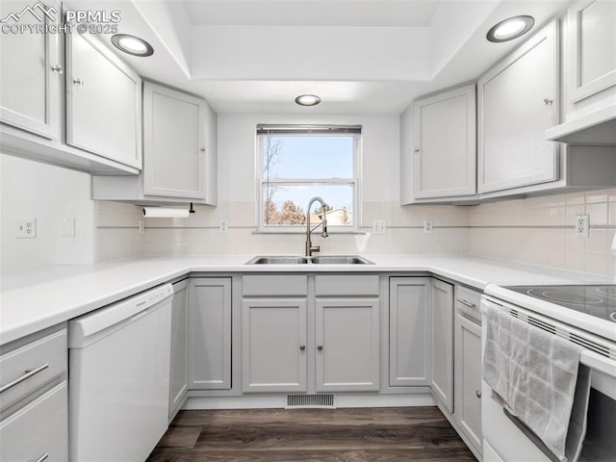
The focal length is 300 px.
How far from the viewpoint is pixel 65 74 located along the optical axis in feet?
4.23

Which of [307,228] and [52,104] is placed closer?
[52,104]

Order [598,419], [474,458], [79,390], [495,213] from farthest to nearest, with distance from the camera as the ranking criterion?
[495,213]
[474,458]
[79,390]
[598,419]

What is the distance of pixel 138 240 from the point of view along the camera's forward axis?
2.39 meters

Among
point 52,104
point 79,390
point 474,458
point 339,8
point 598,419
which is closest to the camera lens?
point 598,419

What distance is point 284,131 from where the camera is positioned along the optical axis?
8.52ft

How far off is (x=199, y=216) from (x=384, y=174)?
1.60 m

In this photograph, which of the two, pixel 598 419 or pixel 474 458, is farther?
pixel 474 458

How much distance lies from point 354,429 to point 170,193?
185 cm

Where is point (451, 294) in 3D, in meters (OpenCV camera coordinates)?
(0.79, 0.35, 1.66)

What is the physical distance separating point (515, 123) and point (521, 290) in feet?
3.10

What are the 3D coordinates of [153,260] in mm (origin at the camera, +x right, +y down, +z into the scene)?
(-1107, 210, 2158)

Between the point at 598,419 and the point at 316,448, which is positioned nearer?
the point at 598,419

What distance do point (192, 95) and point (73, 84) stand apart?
0.90 m

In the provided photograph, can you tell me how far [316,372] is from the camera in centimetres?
189

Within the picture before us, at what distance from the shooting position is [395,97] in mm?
2188

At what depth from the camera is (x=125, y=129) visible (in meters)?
1.73

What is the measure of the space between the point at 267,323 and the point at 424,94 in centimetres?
191

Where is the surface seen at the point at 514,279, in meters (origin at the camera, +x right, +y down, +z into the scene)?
(0.94, 0.22, 1.37)

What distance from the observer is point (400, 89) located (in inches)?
81.1

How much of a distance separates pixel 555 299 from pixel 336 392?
136cm

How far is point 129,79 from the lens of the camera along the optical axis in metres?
1.75

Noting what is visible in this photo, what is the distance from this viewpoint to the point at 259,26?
1.91 m
